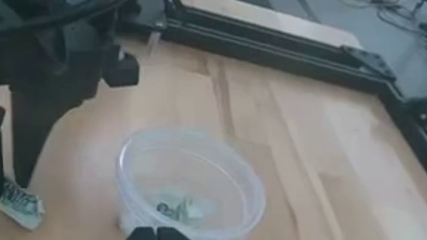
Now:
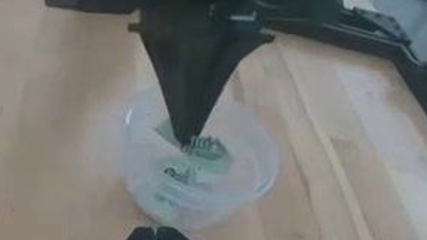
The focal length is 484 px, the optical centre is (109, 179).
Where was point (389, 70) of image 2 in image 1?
[375, 106]
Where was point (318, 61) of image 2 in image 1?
[306, 98]
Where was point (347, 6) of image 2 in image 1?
[335, 44]
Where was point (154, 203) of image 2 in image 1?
hidden
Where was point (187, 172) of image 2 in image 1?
[179, 208]
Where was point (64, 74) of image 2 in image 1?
hidden
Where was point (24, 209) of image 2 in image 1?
out of view
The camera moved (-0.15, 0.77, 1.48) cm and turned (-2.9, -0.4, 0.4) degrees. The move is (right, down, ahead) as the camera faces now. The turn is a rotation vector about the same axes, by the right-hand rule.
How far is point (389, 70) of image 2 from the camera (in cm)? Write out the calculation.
Same point in image 1: (375, 106)
Lens distortion: small
Without the rotation = (375, 106) rotated by (2.9, 0.4, -0.4) degrees = (381, 78)
Disparity in x = 381 - 389 = -8 px, too small to triangulate
Depth ≈ 58.4 cm
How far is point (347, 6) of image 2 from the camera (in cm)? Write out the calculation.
Same point in image 1: (335, 44)
Lens distortion: small
Without the rotation = (335, 44) rotated by (2.9, 0.4, -0.4) degrees = (342, 15)
Disparity in y = 15 - 6 = 9 px, too small to triangulate
Depth ≈ 65.7 cm
